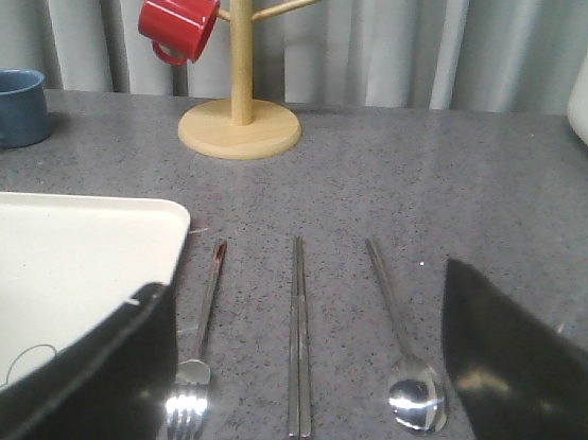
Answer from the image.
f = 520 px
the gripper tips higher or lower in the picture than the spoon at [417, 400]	higher
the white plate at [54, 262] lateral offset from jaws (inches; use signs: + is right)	-8
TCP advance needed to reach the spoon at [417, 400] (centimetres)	16
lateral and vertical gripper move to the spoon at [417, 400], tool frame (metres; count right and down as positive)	(+0.07, +0.18)
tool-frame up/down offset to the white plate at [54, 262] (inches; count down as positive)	+6
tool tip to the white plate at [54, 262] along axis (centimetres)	27
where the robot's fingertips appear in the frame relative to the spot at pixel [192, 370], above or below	above
